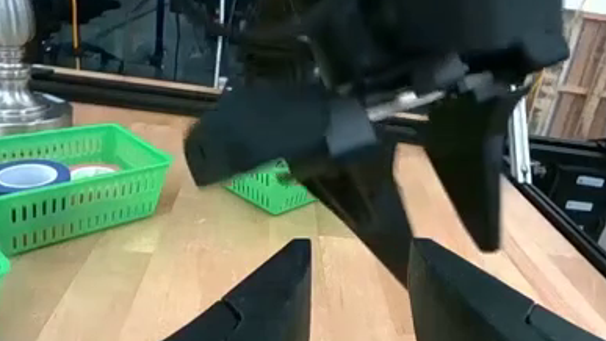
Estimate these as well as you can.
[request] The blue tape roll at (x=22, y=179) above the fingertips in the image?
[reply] Yes.
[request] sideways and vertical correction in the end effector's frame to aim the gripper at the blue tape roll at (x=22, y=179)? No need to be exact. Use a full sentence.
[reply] The sideways and vertical offset from the gripper's axis to the blue tape roll at (x=22, y=179) is 24 cm left and 9 cm down.
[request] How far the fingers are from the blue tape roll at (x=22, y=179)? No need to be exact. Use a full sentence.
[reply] Distance from the claw tips to the blue tape roll at (x=22, y=179) is estimated at 38 cm.
